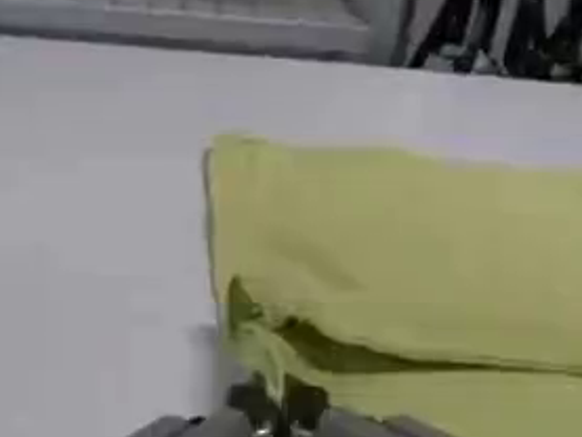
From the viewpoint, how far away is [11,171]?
0.375 metres

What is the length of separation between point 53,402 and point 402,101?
0.419 meters

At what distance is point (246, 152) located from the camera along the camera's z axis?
0.407 metres

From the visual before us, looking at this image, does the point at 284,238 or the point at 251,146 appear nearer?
the point at 284,238

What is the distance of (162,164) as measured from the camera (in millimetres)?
407

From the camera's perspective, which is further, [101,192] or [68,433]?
[101,192]

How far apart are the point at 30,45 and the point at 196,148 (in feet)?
0.842

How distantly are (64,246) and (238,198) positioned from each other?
9.5 centimetres

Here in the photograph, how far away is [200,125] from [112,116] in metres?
0.061

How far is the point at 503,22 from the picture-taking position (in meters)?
1.200

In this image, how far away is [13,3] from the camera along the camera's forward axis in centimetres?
102.0

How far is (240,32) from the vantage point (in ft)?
3.545

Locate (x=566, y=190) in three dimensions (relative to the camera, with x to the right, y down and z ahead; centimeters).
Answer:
(16.7, -1.7, 44.0)

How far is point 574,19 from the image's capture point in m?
1.289

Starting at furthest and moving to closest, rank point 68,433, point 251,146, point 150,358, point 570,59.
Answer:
point 570,59, point 251,146, point 150,358, point 68,433

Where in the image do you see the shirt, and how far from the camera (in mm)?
(547, 286), 333 mm

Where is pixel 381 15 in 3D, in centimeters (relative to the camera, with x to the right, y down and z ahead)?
(13.6, -31.3, 109.0)

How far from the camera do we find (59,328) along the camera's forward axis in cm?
26.1
